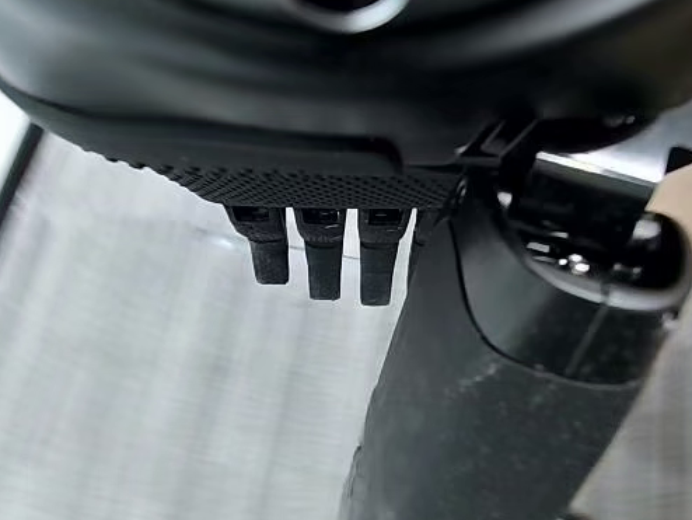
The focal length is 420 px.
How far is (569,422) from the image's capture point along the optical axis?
66 mm

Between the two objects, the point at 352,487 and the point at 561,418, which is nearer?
the point at 561,418

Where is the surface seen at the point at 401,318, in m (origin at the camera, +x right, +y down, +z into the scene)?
(0.011, 0.012, 0.085)

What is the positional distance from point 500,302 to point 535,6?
0.121ft

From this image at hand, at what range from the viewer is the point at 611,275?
0.193 ft

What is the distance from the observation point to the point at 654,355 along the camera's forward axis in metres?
0.06

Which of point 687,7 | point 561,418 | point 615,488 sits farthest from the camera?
point 615,488

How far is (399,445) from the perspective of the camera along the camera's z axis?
0.09 meters

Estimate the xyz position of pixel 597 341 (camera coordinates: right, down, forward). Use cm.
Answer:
(3.6, 1.1, 5.8)

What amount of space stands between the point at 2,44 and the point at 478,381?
8.0 centimetres

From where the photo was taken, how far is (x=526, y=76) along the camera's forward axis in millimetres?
50

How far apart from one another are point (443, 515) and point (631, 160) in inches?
2.96

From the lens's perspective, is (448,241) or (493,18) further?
(448,241)

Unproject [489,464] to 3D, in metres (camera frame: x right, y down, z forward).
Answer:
(0.026, 0.038, 0.076)

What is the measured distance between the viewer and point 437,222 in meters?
0.07

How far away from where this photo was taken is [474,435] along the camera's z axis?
2.88 inches

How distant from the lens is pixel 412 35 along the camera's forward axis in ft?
0.16

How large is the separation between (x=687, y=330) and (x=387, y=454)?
70.2 cm

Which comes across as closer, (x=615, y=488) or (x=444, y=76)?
(x=444, y=76)

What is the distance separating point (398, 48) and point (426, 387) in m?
0.06

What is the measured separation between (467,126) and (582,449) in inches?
2.22

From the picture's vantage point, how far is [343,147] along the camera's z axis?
0.06 meters

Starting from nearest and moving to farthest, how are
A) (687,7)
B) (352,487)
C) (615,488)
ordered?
1. (687,7)
2. (352,487)
3. (615,488)
